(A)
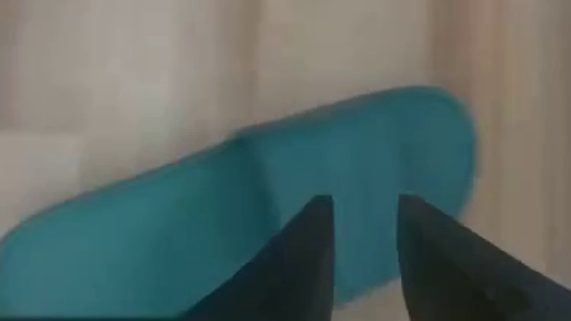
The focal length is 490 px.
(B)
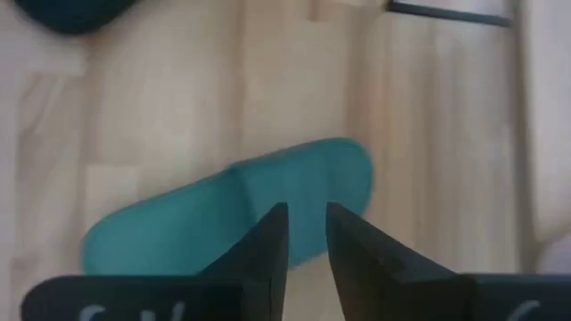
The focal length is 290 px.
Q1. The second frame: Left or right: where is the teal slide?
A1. left

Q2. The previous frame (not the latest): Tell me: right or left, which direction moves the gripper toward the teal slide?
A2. left

